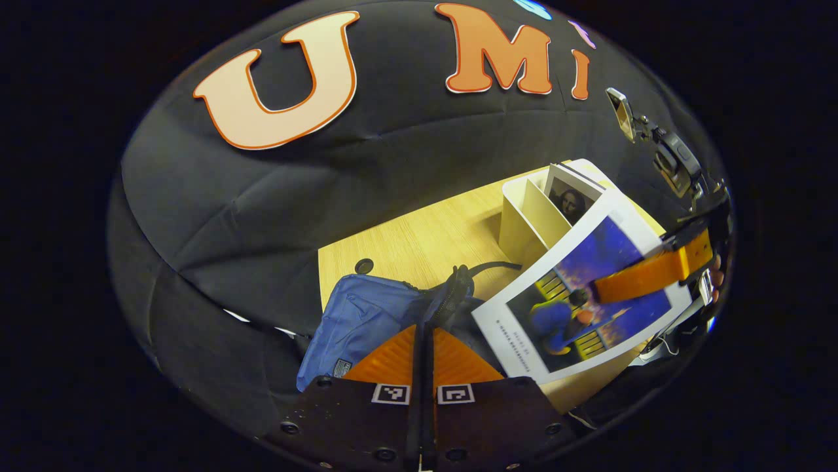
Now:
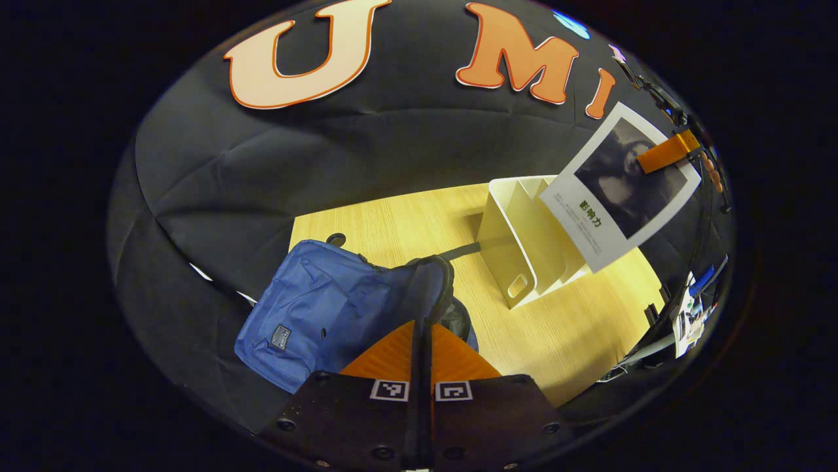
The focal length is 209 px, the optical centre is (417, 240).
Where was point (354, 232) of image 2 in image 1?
[380, 255]
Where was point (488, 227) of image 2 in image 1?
[509, 230]
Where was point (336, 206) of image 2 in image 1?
[356, 232]
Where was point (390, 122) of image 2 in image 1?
[393, 143]
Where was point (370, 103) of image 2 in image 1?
[370, 127]
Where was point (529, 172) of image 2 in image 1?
[534, 165]
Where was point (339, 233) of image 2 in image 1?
[366, 259]
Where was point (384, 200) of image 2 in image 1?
[402, 217]
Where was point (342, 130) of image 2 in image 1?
[348, 159]
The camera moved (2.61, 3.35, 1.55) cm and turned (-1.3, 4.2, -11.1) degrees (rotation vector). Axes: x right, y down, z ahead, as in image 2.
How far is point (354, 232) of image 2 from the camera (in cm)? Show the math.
Match in image 1: (380, 255)
Lens distortion: small
Without the rotation = (380, 255) rotated by (1.3, -4.2, 11.1) degrees = (362, 241)
Disparity in y = 241 − 232 = 9 px, too small to triangulate
Estimated depth ≈ 57.9 cm
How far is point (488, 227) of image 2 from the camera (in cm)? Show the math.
Match in image 1: (509, 230)
Lens distortion: small
Without the rotation = (509, 230) rotated by (1.3, -4.2, 11.1) degrees = (492, 242)
Disparity in y = 242 − 227 = 15 px
Pixels from centre = 242 − 240 = 2 px
Depth = (focal length × move down − pixels from centre × move ahead) / disparity = (209 × 3.35 − 2 × 1.55) / 15 = (700.15 − 3.1) / 15 = 697.05 / 15 = 46.5 cm
